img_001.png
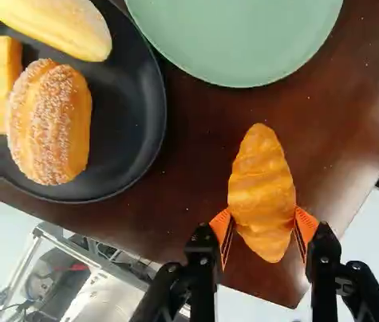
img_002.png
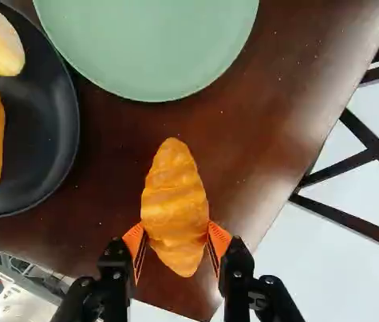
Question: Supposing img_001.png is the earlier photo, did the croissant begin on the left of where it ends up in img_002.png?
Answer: No

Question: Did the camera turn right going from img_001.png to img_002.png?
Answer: Yes

